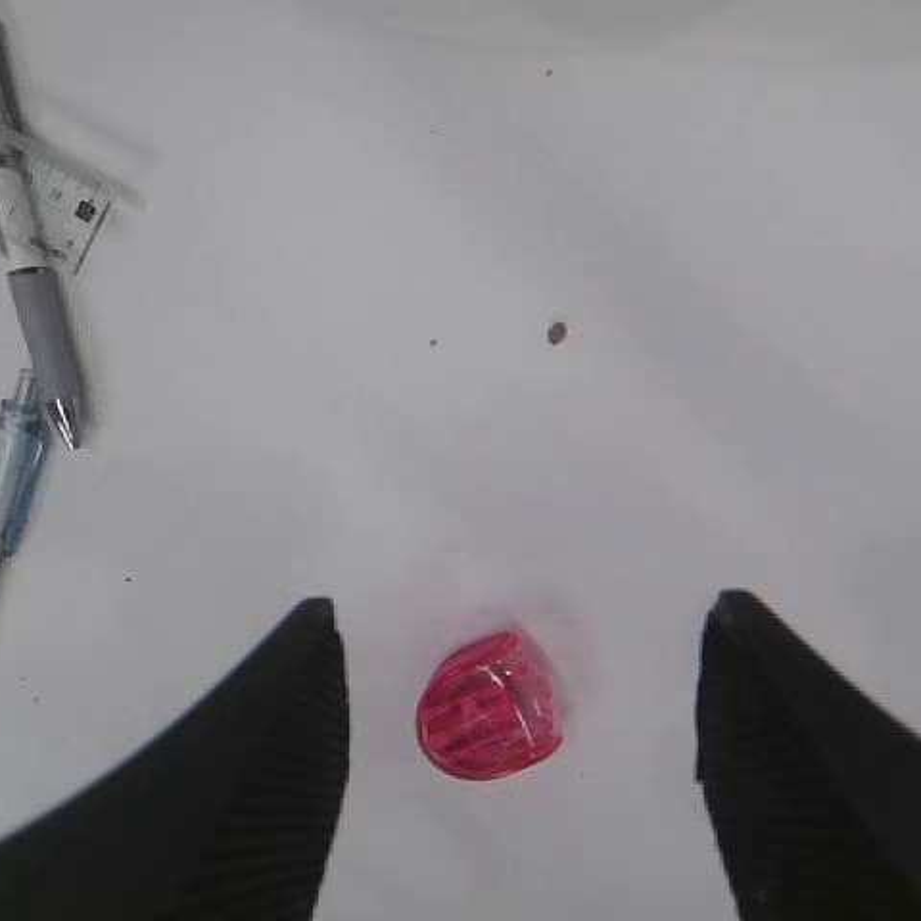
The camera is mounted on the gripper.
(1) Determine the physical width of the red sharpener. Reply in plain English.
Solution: Somewhere near 45 mm.
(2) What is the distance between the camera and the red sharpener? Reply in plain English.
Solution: Roughly 278 mm.
